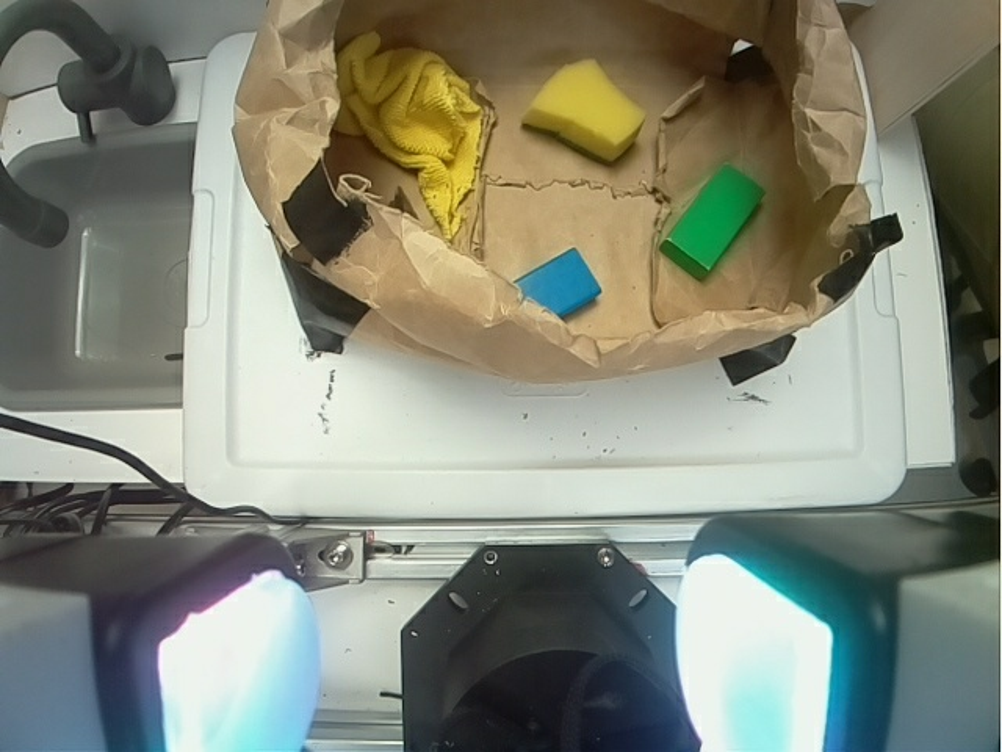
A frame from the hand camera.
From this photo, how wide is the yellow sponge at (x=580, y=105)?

4.0 centimeters

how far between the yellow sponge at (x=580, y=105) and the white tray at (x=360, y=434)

21.8 centimeters or so.

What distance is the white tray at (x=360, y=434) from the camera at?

Looks like 29.0 centimeters.

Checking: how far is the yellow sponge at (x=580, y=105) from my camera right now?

Somewhere near 27.7 centimeters.

